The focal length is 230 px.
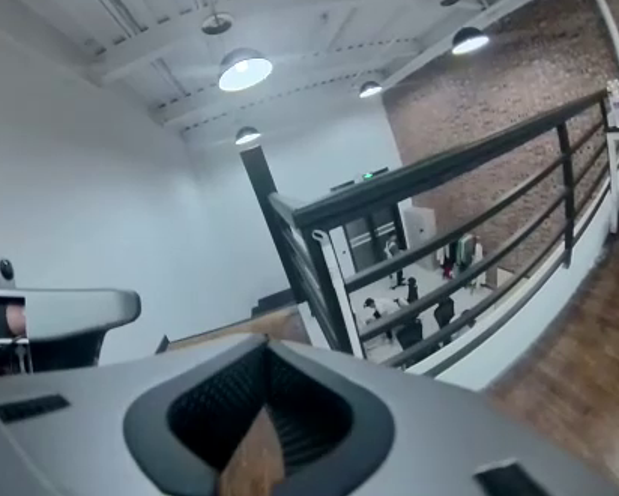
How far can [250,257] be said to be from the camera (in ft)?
19.745

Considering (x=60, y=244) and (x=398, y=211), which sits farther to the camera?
(x=398, y=211)

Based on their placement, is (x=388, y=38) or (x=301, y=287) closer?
(x=301, y=287)

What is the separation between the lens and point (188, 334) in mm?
2428

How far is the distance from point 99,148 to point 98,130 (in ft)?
0.702

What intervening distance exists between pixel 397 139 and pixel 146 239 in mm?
7061

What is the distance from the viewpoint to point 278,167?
5.657 m

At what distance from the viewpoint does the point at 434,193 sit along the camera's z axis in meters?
6.062

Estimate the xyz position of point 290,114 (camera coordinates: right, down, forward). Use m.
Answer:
(-0.404, -3.500, 5.375)

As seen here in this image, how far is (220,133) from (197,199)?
1872 mm

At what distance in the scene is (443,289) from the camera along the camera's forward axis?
2.417ft

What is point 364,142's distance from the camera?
20.364 feet

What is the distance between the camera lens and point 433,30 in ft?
11.395

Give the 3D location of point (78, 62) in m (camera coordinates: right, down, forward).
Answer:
(-2.107, -1.710, 1.009)

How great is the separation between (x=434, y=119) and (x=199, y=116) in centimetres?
574.2

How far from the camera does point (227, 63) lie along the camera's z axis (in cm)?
138.1

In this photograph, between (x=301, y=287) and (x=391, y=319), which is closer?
(x=391, y=319)

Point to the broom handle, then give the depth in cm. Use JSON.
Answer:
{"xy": [335, 275], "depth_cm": 51.1}
